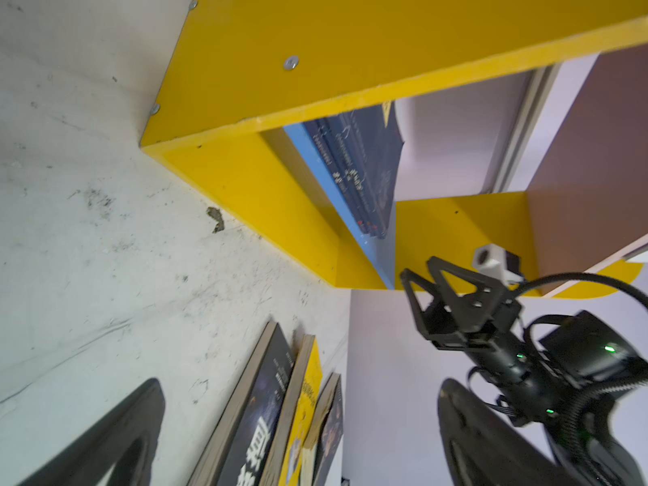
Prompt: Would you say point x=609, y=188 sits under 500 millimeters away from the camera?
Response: yes

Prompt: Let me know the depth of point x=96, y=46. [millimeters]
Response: 187 millimeters

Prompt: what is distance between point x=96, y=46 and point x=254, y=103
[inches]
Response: 5 inches

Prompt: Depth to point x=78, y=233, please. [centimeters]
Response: 18 centimeters

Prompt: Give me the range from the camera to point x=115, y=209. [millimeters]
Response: 198 millimeters

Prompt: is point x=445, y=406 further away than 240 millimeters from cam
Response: no

